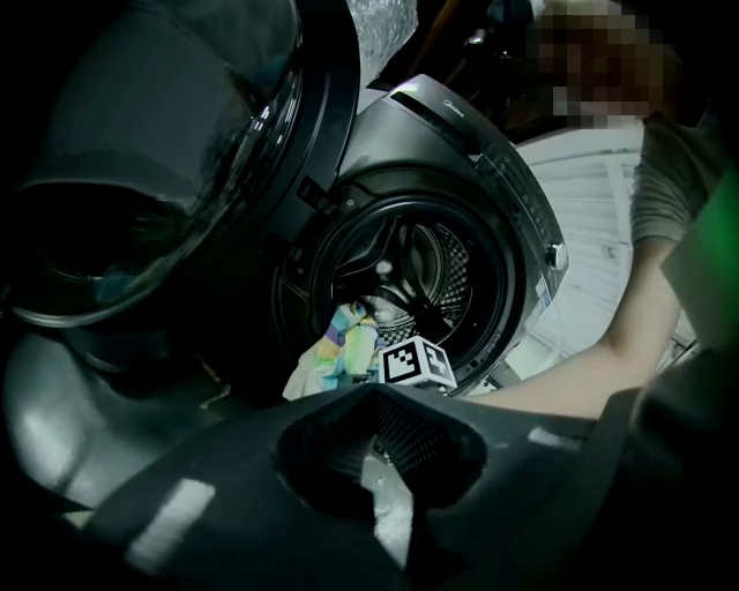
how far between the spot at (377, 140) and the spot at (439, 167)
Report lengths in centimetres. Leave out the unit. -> 10.4
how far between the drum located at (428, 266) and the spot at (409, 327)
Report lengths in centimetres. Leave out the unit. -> 28.7
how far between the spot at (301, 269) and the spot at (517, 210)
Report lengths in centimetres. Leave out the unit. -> 40.3
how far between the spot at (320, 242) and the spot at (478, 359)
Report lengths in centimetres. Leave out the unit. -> 41.6
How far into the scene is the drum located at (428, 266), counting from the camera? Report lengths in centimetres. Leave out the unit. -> 73.9
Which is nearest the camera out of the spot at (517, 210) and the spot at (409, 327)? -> spot at (517, 210)
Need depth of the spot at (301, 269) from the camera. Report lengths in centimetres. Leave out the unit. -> 27.4
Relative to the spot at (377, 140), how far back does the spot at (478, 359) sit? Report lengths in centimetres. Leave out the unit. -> 15.0
